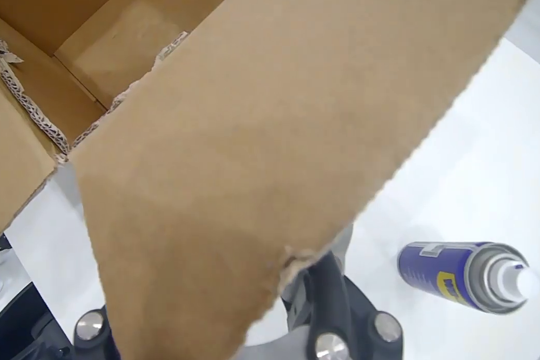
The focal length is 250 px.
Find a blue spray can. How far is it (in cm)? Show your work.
Position in the image: (464, 276)
Edge pixels: (461, 304), (476, 242)
Apparent span = sqrt((476 - 461)^2 + (304 - 242)^2) = 64 px
Actual span: about 4.1 cm
Distance from the camera = focal length * actual span / apparent span = 250 * 4.1 / 64 = 16.0 cm
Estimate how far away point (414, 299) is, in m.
0.226
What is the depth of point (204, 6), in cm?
32.0
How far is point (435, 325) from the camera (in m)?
0.219
